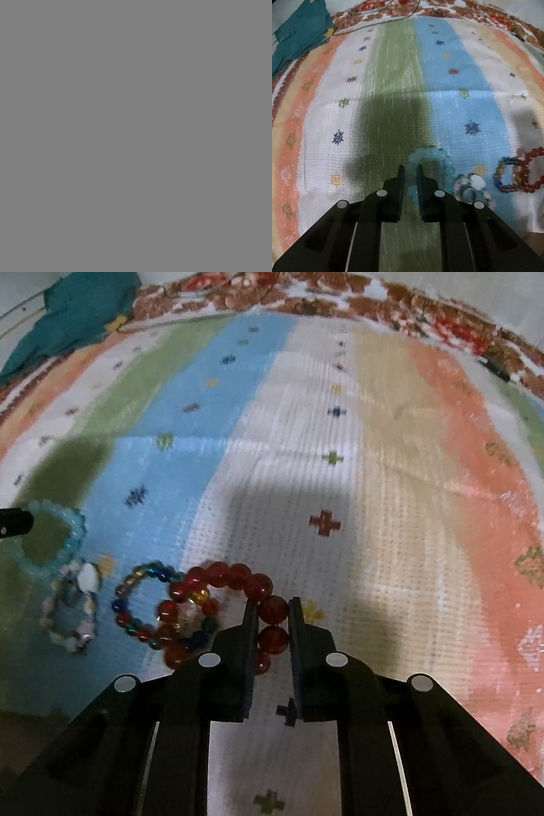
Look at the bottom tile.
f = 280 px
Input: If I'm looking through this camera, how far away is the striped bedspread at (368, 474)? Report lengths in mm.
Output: about 192 mm
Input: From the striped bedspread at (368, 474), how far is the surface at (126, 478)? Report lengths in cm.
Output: about 19.3 cm
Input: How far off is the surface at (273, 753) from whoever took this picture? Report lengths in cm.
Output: about 11.3 cm
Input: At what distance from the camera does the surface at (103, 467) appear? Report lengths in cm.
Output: about 21.0 cm
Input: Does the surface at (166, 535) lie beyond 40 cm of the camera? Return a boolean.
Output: false
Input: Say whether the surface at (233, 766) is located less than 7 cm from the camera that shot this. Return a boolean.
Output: false
